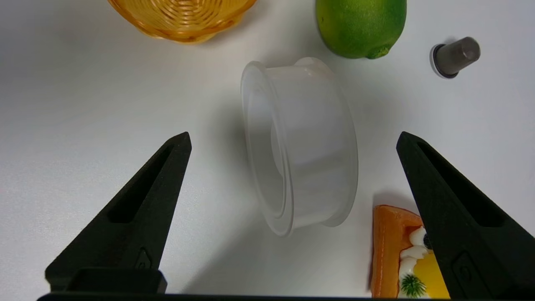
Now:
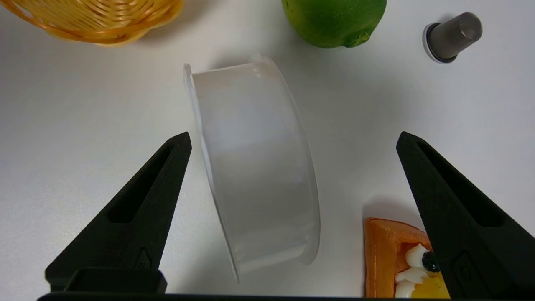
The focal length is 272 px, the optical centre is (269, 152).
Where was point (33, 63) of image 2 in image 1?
[112, 54]
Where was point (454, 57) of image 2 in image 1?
[455, 74]
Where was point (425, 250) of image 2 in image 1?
[426, 232]
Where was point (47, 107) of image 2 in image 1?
[120, 91]
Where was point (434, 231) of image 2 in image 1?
on the gripper
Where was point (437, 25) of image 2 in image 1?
[442, 46]
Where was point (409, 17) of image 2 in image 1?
[419, 37]
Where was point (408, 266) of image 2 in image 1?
[412, 245]
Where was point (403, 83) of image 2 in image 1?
[412, 93]
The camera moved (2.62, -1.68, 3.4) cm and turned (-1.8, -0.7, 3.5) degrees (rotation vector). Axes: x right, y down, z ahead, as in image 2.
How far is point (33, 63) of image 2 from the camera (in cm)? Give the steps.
Same point in image 1: (112, 54)
Lens distortion: small
With the camera's turn undone = (112, 54) rotated by (1.8, 0.7, -3.5) degrees = (109, 55)
Parallax in x = 109 - 33 = 76 px
Pixels from centre = 109 - 269 = -160 px
Depth = (focal length · move right - pixels from centre · move ahead) / parallax = (272 · 2.62 - (-160) · 3.4) / 76 = (712.64 - (-544)) / 76 = 1256.64 / 76 = 16.5 cm
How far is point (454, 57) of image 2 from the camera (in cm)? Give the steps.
Same point in image 1: (455, 74)
Lens distortion: small
With the camera's turn undone = (455, 74) rotated by (1.8, 0.7, -3.5) degrees = (456, 52)
Parallax in y = 52 - 57 = -5 px, too small to triangulate
Estimated depth ≈ 23.3 cm
